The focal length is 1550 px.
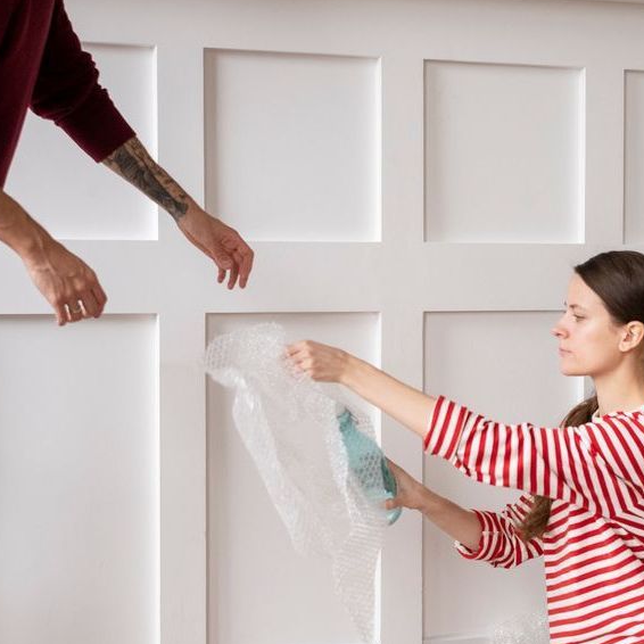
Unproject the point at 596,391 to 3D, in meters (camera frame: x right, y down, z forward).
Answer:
(0.46, 0.12, 2.61)

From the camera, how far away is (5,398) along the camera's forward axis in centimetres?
273

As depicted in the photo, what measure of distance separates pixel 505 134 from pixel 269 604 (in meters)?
1.03

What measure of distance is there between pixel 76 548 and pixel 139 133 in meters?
0.76

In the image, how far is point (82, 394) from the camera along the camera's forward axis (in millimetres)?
2779

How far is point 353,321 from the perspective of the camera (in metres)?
2.96

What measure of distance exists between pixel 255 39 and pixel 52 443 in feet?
2.71

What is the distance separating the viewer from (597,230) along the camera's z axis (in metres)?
3.15

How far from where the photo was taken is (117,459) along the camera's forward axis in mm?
2804

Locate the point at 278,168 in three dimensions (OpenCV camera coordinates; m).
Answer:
(-0.08, -0.29, 2.91)

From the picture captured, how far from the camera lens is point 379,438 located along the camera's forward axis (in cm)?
298

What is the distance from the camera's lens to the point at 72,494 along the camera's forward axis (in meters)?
2.78

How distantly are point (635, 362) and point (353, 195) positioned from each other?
75cm

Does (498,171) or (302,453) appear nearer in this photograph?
(302,453)

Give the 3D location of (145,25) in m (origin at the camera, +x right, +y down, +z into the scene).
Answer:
(-0.32, -0.53, 2.78)

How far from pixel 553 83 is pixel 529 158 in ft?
0.52

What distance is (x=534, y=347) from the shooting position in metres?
3.11

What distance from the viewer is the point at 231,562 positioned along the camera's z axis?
2.89m

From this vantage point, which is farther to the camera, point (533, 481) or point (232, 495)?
point (232, 495)

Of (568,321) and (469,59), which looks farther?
(469,59)

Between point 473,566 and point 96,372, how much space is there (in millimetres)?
857
